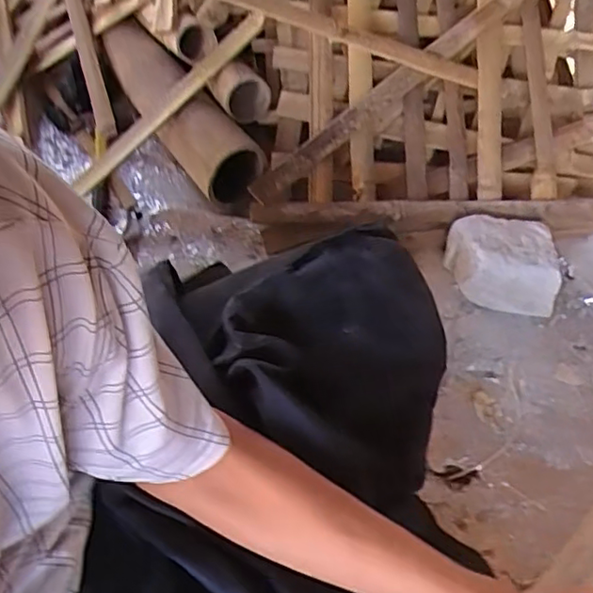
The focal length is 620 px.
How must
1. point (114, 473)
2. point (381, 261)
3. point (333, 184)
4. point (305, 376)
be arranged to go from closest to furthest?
point (114, 473) → point (305, 376) → point (381, 261) → point (333, 184)

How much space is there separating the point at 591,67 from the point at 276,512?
865 mm

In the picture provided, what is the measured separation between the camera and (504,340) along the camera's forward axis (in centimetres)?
80.6

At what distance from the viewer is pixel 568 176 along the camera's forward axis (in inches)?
36.59

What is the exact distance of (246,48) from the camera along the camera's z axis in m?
1.002

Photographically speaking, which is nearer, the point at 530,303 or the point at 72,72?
the point at 530,303

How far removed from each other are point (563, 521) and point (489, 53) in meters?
0.687

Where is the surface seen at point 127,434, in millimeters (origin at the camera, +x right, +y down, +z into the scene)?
(-100, 82, 366)

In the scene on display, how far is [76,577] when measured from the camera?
0.450 metres

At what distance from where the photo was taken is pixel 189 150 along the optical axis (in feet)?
2.932

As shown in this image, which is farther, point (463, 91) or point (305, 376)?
point (463, 91)

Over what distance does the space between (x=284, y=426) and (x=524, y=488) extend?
1.112ft

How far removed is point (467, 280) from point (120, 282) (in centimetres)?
60.5

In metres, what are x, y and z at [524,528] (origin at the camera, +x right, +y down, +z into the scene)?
(0.244, 0.248, 0.662)

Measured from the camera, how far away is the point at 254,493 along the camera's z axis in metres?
0.459

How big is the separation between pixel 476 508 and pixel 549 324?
29.3 cm

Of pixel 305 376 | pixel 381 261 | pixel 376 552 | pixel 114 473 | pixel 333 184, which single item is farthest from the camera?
pixel 333 184

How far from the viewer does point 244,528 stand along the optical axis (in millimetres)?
467

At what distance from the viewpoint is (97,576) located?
1.510 ft

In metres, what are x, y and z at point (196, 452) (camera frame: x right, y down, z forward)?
(-0.069, 0.107, 0.425)

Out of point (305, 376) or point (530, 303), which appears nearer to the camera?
point (305, 376)

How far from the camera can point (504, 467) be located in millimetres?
699

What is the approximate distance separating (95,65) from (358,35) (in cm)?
42.8
